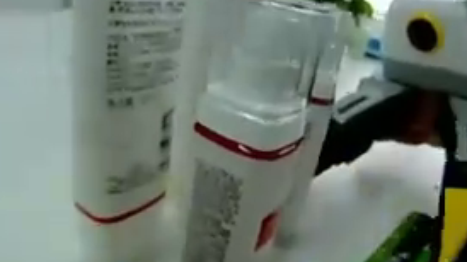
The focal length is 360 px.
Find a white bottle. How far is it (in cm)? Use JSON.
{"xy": [251, 109], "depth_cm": 9.4}
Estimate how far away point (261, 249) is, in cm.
11.2
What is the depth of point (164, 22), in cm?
12.1
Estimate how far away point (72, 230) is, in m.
0.167
